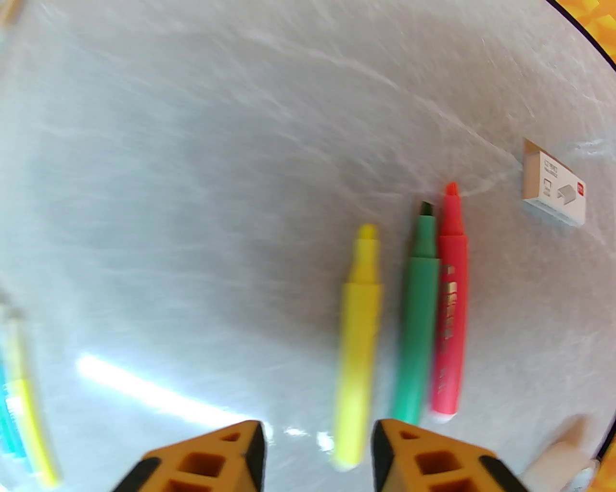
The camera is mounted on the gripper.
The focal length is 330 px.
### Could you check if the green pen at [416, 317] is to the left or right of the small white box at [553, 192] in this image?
left

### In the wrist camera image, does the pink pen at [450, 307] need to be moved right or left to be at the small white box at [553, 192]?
right

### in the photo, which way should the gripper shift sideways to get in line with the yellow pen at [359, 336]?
right

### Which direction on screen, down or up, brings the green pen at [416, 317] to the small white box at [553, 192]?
up

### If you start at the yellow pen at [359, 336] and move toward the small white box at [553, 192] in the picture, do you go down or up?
up

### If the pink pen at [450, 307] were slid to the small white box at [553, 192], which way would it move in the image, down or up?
up

